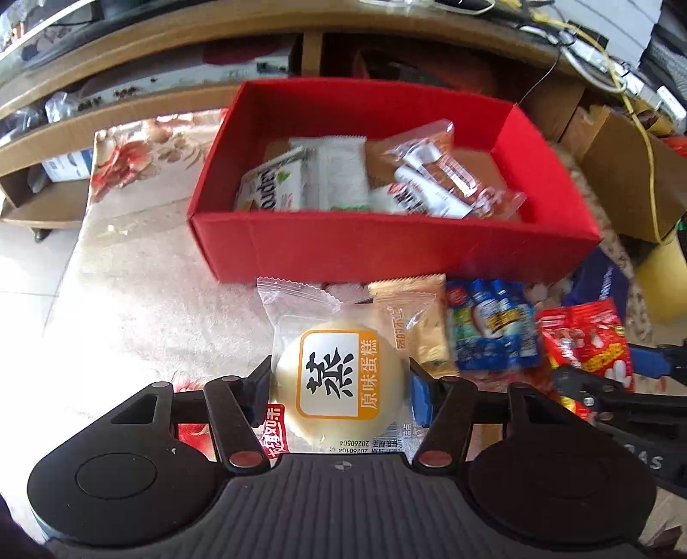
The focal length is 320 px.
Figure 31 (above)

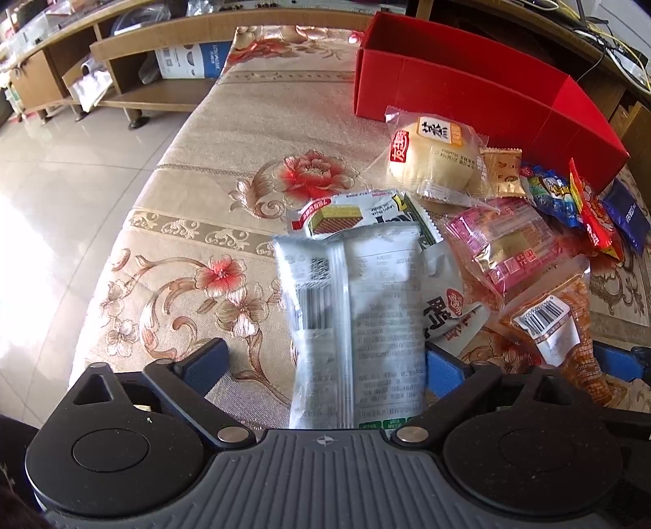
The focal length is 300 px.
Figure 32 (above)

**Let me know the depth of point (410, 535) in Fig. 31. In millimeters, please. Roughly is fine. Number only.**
40

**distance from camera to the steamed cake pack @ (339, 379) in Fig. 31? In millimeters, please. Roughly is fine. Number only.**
114

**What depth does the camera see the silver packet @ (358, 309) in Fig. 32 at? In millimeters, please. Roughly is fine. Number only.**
128

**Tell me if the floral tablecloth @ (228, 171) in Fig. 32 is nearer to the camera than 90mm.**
No.

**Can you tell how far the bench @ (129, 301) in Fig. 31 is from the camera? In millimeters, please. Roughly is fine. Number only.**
195

